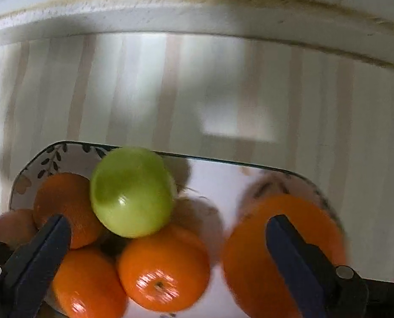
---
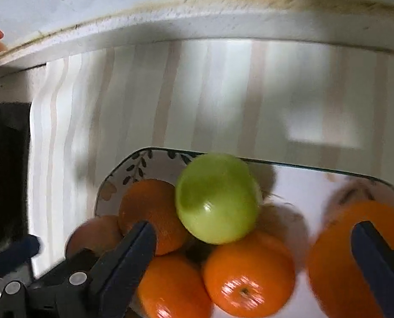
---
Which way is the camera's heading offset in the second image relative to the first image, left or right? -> Left.
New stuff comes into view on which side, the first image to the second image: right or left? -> Left.
